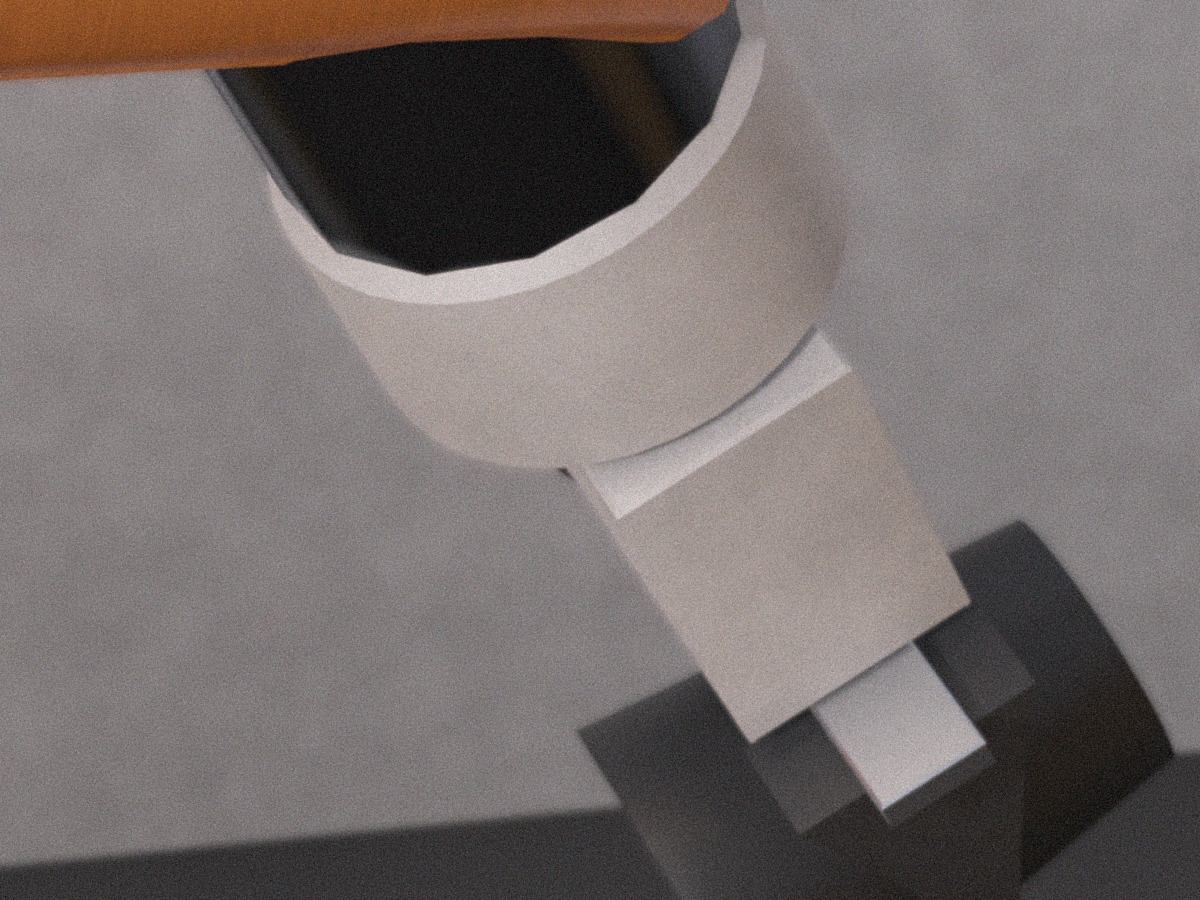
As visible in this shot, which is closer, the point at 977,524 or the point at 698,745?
the point at 698,745

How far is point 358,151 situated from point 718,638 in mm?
102

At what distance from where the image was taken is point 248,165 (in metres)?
3.154

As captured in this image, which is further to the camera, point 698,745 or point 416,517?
point 416,517

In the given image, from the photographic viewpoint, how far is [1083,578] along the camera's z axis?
3460 mm

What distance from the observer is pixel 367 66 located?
529 millimetres

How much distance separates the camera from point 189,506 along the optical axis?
3233 millimetres

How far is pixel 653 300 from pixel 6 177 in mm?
2587

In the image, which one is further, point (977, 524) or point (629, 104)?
point (977, 524)

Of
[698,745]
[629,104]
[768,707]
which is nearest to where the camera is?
[629,104]

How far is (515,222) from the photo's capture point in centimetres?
55.0

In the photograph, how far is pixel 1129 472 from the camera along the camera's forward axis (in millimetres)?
3438

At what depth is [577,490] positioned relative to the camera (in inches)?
130.48

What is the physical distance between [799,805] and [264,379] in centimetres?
260.8

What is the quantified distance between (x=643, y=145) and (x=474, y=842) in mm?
2820

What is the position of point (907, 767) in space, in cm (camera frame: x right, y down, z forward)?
(4.3, 4.5, 61.3)

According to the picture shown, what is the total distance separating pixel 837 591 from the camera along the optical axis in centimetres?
61.1

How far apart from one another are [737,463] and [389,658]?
2.745 metres

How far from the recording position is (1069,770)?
0.685m

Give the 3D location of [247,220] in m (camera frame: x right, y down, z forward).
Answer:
(-0.257, -0.167, 3.168)

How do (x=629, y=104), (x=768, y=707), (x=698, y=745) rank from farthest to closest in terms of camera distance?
(x=698, y=745) > (x=768, y=707) > (x=629, y=104)

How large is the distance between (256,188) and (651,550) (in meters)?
2.593

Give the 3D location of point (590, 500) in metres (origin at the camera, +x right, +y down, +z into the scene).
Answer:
(-0.001, 0.008, 0.650)
